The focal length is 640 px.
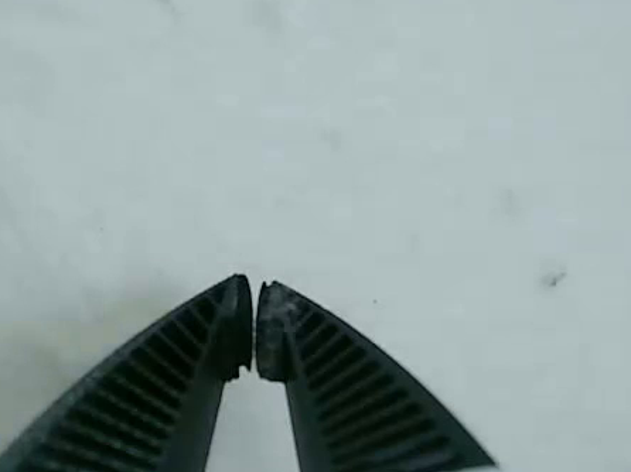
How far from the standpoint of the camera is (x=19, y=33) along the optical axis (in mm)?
138

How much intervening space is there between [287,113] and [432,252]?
50 millimetres

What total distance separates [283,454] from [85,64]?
3.96 inches

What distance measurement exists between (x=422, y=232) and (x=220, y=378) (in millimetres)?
71

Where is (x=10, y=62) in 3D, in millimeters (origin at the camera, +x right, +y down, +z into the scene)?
(-67, -38, 138)

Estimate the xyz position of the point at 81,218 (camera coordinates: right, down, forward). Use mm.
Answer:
(-52, -4, 140)

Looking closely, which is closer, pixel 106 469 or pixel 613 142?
pixel 106 469

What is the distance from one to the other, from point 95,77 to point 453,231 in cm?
9.5

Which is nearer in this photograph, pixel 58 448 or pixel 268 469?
pixel 58 448

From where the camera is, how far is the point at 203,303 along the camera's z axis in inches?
4.78

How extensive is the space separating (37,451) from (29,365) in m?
0.056

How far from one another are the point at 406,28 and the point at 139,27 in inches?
2.64

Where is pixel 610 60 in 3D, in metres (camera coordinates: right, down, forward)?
(0.082, -0.049, 0.183)

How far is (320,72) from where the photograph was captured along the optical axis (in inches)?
6.22

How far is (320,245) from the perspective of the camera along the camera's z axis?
0.158 metres

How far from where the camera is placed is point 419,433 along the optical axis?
93 millimetres

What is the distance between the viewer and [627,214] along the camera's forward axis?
7.17 inches

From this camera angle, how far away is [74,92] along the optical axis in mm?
141

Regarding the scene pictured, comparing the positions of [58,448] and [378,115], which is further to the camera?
[378,115]

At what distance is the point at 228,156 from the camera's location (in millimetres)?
151

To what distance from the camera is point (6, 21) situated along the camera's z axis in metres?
0.138
